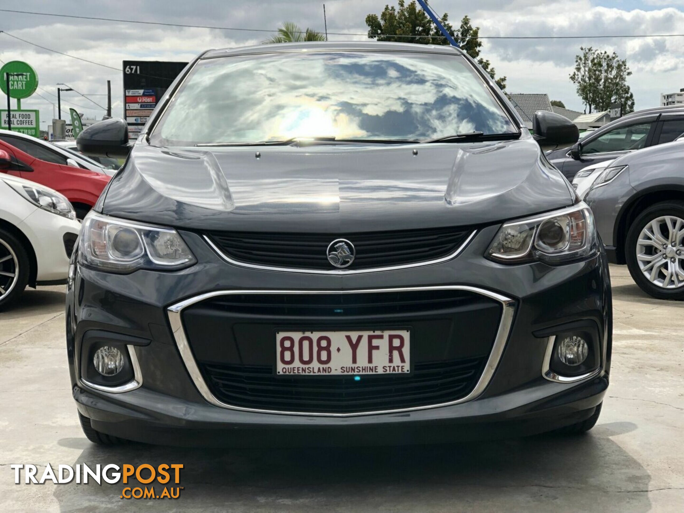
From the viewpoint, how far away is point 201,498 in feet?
10.2

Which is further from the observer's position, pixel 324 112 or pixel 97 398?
pixel 324 112

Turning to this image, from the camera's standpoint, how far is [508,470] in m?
3.35

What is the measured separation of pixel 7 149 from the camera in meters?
10.1

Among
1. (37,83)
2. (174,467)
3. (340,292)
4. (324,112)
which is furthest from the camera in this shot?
(37,83)

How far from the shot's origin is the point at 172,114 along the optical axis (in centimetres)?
414

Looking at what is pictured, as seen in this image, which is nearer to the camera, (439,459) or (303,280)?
(303,280)

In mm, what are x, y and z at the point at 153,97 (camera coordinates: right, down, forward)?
(-5943, -5016, 30094)

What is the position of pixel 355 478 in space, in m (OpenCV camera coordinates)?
(0.05, 0.76, 3.26)

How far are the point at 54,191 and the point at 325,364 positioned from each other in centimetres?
535

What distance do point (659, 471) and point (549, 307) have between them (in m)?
0.84

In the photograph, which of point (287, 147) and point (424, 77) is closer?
point (287, 147)

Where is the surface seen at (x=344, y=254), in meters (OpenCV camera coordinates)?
(0.01, -0.01, 2.90)

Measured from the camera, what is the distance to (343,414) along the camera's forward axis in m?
2.89

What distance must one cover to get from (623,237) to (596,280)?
5.06m

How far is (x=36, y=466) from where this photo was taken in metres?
3.44

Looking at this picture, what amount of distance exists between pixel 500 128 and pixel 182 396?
1.85 meters

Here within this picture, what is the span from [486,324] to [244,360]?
738 millimetres

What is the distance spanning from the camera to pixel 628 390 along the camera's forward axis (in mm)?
4516

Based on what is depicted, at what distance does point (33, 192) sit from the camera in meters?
7.50

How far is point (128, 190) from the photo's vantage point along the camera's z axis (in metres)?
3.27

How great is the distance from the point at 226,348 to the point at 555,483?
3.99ft

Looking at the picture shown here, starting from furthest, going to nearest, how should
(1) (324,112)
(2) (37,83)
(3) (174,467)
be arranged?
(2) (37,83) → (1) (324,112) → (3) (174,467)
